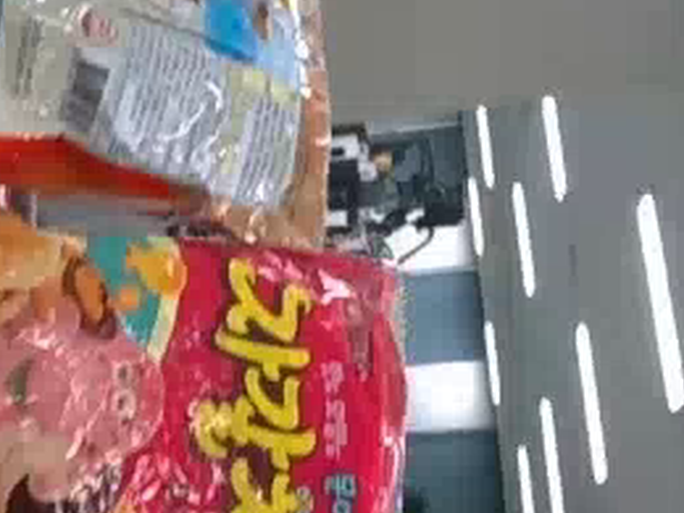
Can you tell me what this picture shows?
A sideways, slightly blurry indoor view shows shiny printed packages up close on the left, with a ceiling fitted with long white lights on the right.
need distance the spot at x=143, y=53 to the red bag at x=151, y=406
14.8 centimetres.
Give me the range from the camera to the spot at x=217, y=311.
42.8 centimetres.
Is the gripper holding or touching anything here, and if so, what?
No gripper visible, so can't tell
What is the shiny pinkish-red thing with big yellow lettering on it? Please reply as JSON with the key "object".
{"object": "snack bag"}
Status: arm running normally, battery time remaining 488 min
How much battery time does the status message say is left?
The status message says 488 min of battery time remain.
